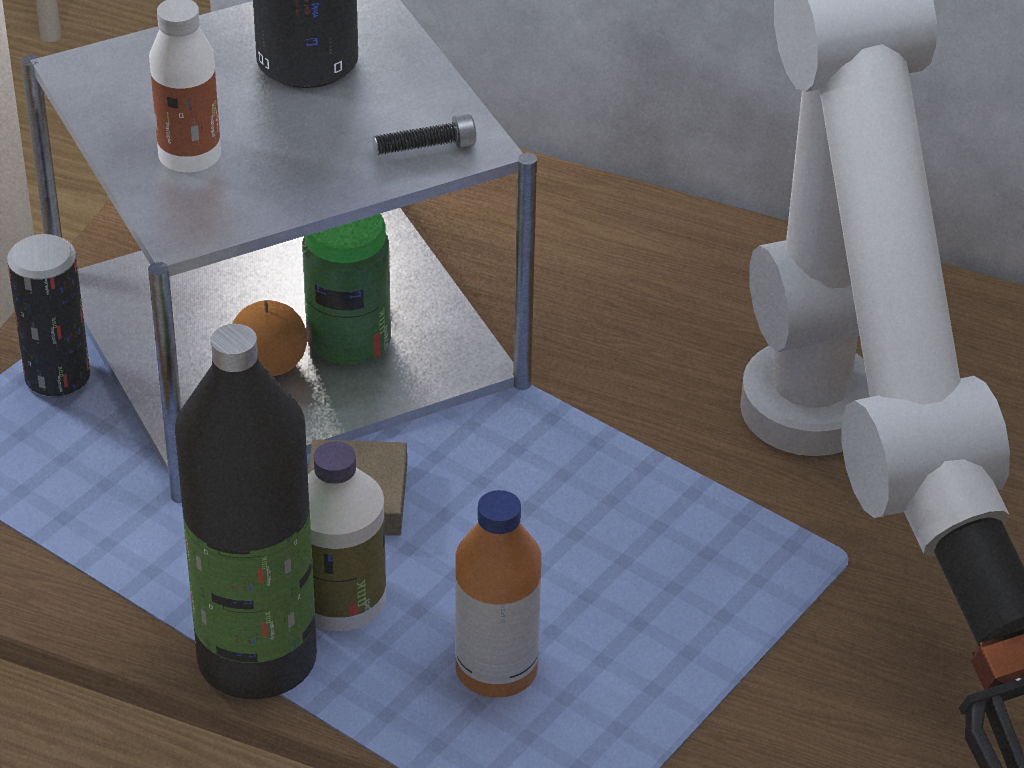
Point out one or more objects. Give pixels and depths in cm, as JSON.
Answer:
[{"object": "can", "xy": [49, 315], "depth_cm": 212.7}]

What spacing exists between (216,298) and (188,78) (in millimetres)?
328

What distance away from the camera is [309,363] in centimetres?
221.1

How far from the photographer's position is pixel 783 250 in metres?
2.075

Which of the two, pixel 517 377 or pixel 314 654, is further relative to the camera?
pixel 517 377

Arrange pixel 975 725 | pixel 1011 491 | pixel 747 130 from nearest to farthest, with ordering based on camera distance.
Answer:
pixel 975 725, pixel 1011 491, pixel 747 130

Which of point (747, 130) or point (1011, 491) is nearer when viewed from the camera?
point (1011, 491)

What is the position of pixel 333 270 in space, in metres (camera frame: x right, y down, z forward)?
(-0.140, -0.089, 2.135)

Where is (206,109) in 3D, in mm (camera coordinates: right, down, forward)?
(-226, -203, 2004)

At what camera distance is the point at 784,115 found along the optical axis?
7.584 feet

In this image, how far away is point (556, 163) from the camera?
242.8 centimetres

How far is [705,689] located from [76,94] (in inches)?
26.26

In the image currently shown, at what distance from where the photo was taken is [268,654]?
1.932 m

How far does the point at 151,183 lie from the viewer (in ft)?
6.642

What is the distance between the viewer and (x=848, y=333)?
6.863 ft

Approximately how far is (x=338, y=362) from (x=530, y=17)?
371 mm

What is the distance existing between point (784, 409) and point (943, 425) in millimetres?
300

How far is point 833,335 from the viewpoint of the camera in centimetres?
208.8
